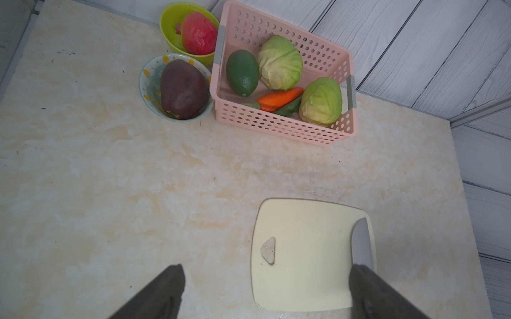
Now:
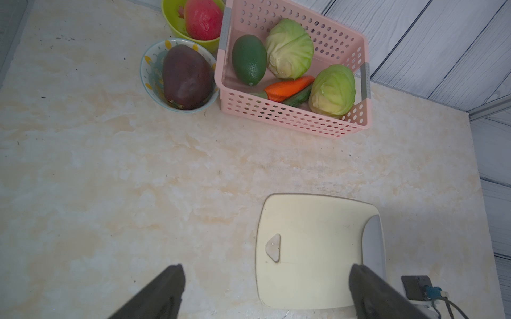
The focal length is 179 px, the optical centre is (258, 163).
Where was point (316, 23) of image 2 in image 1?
[304, 39]
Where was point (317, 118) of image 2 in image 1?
[307, 126]
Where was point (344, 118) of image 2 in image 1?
[333, 126]
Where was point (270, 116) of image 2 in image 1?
[262, 125]
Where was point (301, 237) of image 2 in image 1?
[294, 240]
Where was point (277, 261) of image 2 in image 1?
[272, 263]
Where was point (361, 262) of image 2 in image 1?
[352, 264]
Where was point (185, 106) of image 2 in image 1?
[181, 116]
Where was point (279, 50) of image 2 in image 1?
[271, 64]
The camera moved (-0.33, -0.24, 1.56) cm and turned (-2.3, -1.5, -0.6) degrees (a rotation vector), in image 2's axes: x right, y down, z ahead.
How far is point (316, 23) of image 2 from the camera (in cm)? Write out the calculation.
Match in image 1: (304, 39)
Lens distortion: small, but non-square pixels can throw off triangulation
Depth ≈ 36.7 cm
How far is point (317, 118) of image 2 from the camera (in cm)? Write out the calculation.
Match in image 1: (307, 126)
Lens distortion: small
Corrected for the turn = (307, 126) rotated by (2.3, 1.5, 0.6) degrees = (313, 119)
Disparity in x = 313 - 317 = -4 px, too small to triangulate
Depth ≈ 31.7 cm
